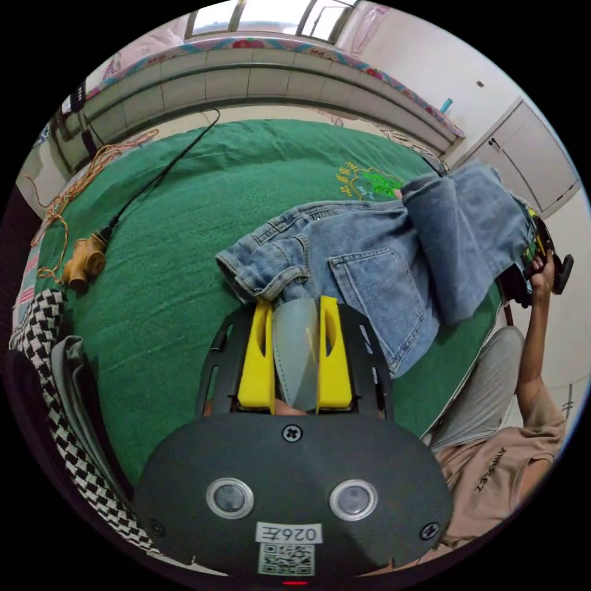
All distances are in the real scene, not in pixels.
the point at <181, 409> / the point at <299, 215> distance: 0.330 metres.
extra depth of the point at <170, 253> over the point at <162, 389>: 0.046 metres.
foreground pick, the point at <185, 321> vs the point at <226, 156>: The point at <185, 321>.
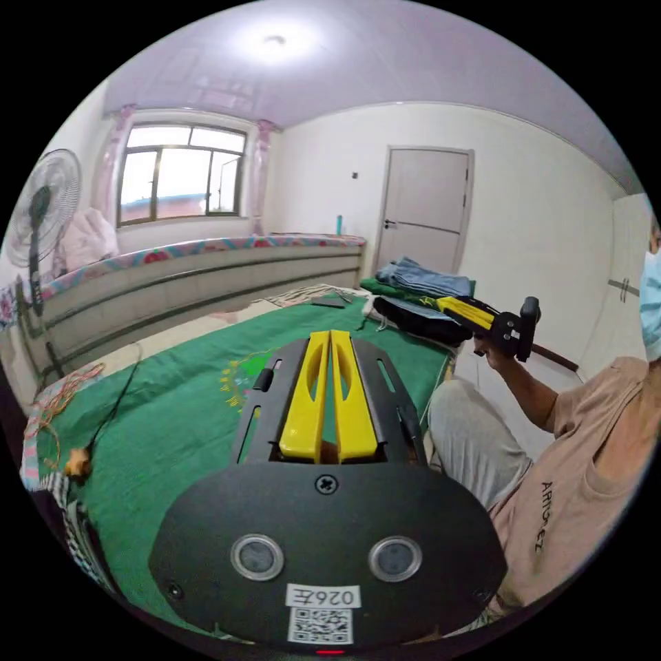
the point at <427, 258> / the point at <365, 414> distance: 3.036 metres.
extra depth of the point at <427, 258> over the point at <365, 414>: 2.434 metres.
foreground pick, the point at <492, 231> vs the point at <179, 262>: The point at <179, 262>.
